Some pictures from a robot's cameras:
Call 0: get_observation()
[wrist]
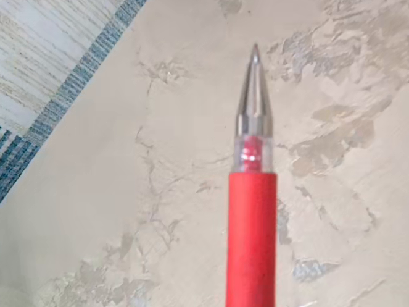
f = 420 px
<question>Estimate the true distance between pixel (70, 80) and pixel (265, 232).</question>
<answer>530 mm</answer>
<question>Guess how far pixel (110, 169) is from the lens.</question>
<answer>402 mm</answer>
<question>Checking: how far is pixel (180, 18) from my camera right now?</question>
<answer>436 mm</answer>
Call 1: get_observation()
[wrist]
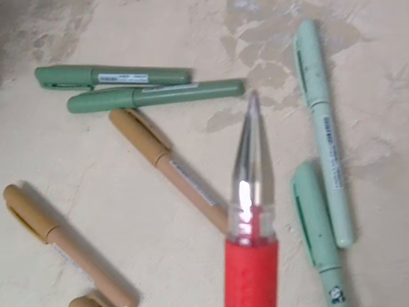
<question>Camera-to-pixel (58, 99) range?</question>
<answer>352 mm</answer>
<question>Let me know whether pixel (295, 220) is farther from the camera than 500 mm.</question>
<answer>nope</answer>
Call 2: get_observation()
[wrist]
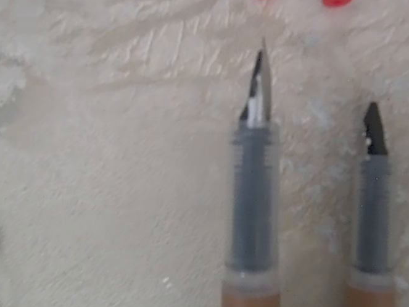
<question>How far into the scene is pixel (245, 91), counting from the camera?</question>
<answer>119 mm</answer>
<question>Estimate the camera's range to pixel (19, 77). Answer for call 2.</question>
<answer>138 mm</answer>
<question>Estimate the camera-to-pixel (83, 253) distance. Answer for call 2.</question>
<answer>129 mm</answer>
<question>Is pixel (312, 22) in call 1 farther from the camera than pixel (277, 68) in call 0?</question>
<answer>nope</answer>
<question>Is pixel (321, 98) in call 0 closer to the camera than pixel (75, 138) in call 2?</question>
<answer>nope</answer>
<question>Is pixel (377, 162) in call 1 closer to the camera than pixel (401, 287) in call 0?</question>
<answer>nope</answer>
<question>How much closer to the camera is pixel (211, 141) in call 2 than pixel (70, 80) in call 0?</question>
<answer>453 mm</answer>
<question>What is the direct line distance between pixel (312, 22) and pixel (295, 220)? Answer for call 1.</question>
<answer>121 mm</answer>
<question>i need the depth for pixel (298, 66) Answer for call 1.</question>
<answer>264 mm</answer>
